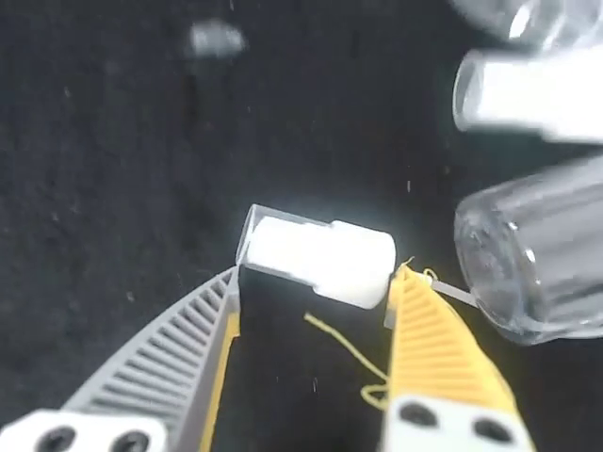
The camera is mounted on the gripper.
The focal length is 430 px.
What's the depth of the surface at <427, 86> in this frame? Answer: 12.2cm
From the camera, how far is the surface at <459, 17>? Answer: 11.7cm
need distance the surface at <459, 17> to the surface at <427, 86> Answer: 1.9cm
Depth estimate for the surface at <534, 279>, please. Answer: 10.2cm
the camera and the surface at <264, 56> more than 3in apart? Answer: Yep
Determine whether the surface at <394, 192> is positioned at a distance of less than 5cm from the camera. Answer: Nope
